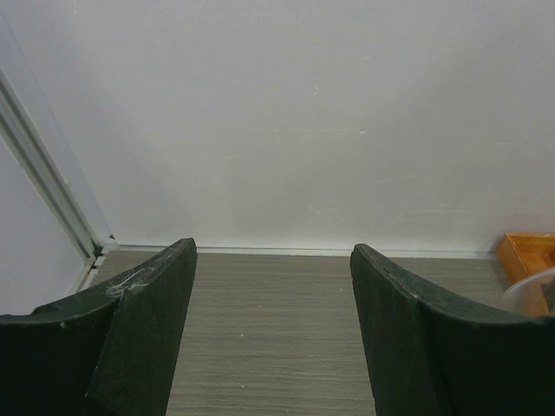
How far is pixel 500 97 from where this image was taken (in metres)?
0.425

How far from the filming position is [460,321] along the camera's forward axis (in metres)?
0.063

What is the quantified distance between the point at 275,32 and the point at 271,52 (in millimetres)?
22

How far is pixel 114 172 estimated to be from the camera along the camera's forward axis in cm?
53.4

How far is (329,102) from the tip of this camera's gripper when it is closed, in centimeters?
33.9

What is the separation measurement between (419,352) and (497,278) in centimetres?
58.6

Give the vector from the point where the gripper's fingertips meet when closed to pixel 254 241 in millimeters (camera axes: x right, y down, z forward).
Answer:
(-40, 41, 475)

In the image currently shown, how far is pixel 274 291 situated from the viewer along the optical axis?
0.552 metres

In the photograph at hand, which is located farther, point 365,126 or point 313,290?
point 313,290

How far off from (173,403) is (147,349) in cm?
40.8

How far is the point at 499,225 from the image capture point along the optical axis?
0.571 m

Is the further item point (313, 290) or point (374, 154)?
point (313, 290)

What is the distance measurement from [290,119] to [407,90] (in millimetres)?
153

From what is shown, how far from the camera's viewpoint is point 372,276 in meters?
0.117

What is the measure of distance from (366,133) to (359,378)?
33.0 cm

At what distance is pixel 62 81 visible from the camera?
438 millimetres

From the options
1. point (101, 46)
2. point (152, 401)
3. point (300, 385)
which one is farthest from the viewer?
point (300, 385)

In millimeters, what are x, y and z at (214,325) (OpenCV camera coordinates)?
(-95, 175, 511)

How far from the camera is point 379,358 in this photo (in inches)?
4.27

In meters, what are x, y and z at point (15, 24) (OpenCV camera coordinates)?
(-0.309, -0.217, 0.396)

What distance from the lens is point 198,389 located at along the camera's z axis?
0.443 m

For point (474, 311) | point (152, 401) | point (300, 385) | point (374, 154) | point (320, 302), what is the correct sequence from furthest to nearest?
point (320, 302) > point (374, 154) > point (300, 385) > point (152, 401) > point (474, 311)

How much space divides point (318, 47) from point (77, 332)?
407 mm

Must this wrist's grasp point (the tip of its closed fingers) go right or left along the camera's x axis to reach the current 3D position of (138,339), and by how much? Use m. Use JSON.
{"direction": "left", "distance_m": 0.035}

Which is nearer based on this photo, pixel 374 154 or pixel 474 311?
pixel 474 311

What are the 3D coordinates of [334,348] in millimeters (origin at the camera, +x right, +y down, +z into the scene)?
(80, 197, 479)

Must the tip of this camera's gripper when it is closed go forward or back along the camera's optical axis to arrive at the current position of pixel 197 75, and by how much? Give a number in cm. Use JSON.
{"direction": "forward", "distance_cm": 27.7}
